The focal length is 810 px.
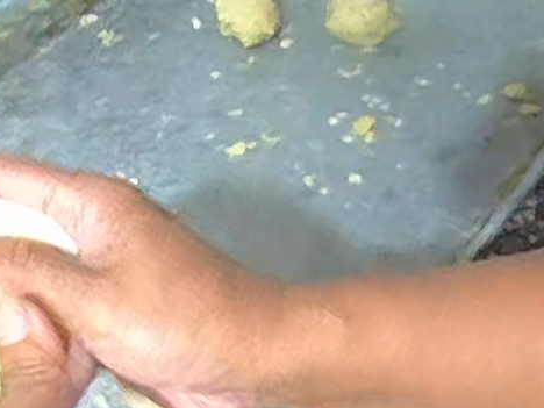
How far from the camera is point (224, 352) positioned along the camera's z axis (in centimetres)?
26.1

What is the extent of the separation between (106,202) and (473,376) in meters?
0.14

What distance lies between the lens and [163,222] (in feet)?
0.91

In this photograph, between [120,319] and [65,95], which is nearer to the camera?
[120,319]

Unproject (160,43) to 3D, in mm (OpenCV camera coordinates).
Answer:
(-89, -129, 655)

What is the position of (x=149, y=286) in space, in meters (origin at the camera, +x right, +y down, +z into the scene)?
(-0.040, 0.027, 0.260)

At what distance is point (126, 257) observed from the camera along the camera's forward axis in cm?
26.3

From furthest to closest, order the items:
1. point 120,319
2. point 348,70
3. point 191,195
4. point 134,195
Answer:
1. point 348,70
2. point 191,195
3. point 134,195
4. point 120,319

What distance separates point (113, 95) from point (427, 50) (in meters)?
0.24

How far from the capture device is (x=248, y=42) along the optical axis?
639 mm

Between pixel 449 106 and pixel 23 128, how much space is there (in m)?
0.32

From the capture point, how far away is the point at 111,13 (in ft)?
2.20

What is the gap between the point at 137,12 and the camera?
0.67 meters

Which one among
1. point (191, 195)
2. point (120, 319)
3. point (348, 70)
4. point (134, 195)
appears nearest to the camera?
point (120, 319)

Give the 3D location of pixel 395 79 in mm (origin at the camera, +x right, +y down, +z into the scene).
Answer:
(94, -95, 618)

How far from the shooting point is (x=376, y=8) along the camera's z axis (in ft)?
2.02

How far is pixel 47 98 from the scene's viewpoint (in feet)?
2.02

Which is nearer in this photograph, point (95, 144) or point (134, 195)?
point (134, 195)

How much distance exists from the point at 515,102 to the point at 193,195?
0.25 m

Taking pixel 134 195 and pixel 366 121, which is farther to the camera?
pixel 366 121

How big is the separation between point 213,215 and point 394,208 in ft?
0.41

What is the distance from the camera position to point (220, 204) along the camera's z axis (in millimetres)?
558

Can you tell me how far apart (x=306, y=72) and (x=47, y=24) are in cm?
20.6
